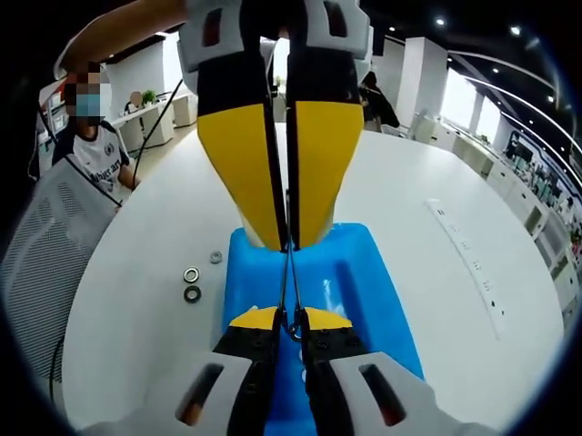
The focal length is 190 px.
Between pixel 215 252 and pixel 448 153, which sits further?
pixel 448 153

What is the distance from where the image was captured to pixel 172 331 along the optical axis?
12.9 centimetres

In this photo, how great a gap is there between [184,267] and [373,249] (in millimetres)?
192

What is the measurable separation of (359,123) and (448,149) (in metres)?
3.227

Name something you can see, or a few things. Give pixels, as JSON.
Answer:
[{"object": "tweezers", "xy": [296, 287]}]

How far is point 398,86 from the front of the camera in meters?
2.889

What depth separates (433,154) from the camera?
0.563 m

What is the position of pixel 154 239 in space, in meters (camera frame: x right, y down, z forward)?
(-0.185, 0.023, 0.207)

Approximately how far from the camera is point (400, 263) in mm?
204

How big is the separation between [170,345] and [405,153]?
0.675m

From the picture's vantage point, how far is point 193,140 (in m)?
0.483

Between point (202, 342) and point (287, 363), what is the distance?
75mm

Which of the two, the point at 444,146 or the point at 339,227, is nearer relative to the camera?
the point at 339,227

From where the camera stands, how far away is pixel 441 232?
0.250m

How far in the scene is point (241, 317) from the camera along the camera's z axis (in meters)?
0.087

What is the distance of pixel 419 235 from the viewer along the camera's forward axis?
240 mm

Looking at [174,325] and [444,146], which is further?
[444,146]

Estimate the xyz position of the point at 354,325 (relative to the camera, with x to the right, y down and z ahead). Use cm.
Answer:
(5.4, 9.3, 14.8)
